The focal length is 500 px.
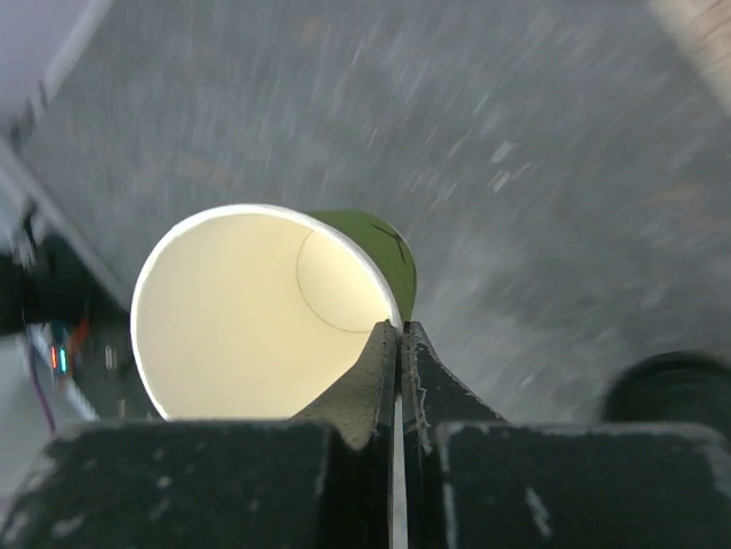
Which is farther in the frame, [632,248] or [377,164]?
[377,164]

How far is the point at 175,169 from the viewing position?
21.27 inches

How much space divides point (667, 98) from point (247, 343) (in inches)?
13.71

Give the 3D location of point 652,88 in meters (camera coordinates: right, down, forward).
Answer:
(0.216, -0.140, 0.353)

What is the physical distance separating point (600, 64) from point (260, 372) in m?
0.348

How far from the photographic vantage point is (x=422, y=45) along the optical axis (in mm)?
434

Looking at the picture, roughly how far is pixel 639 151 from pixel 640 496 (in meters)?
0.389

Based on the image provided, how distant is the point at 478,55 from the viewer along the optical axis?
0.412 m

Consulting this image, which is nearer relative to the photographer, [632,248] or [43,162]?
[632,248]

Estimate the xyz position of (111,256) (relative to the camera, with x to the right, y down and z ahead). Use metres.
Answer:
(-0.279, -0.020, 0.568)

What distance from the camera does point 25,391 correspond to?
0.602 meters

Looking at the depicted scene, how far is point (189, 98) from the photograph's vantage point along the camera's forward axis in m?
0.540

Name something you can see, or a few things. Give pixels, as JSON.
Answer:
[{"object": "lidded cup", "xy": [695, 418]}]

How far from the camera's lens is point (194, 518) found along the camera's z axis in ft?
0.103

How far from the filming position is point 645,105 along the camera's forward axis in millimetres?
354

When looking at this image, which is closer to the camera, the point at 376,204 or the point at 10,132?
the point at 376,204

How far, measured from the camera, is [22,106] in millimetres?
702

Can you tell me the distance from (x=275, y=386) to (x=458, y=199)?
0.870 ft
